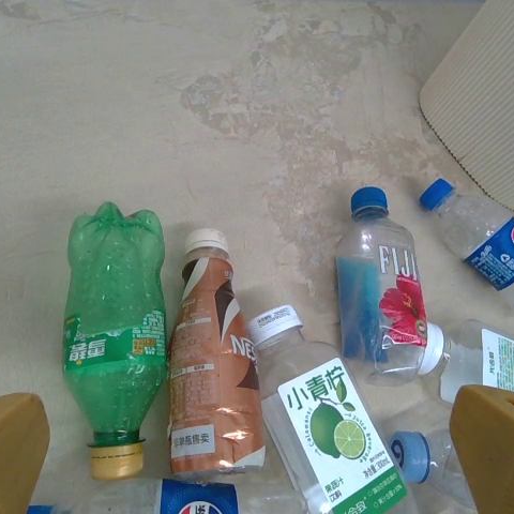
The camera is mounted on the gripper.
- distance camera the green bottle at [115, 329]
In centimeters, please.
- 23.6cm.
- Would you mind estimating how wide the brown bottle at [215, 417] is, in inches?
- 2.0in.
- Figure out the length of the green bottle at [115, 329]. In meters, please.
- 0.158m.
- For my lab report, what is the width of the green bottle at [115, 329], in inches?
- 2.3in.
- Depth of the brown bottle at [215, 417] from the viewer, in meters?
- 0.226m.
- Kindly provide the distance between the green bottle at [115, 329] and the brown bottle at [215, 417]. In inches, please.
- 2.9in.
